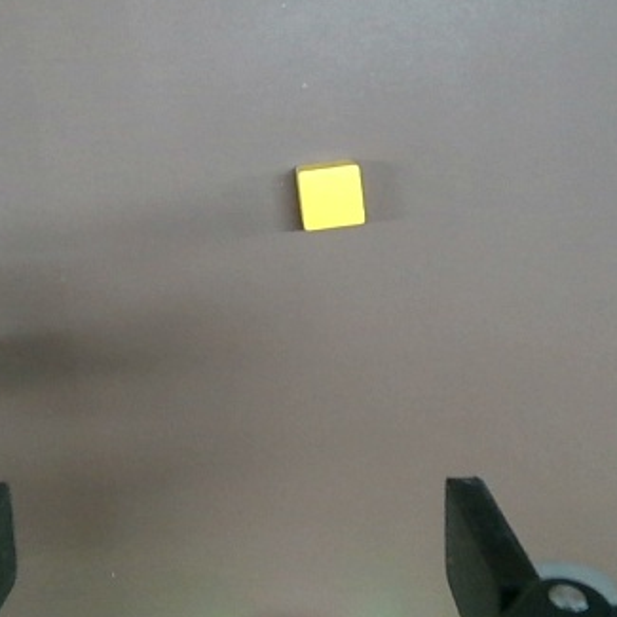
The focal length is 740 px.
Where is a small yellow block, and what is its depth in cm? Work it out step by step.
Pixel: (331, 185)
Opposite edges: (327, 164), (334, 226)
Apparent size = √((334 − 327)² + (226 − 164)²) = 62 px
Real size ≈ 5.2 cm
Distance from the camera = focal length × real size ÷ apparent size = 740 × 5.2 ÷ 62 = 62.1 cm
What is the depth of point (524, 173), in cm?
64.3
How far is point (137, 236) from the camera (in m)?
0.65
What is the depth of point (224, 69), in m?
0.62
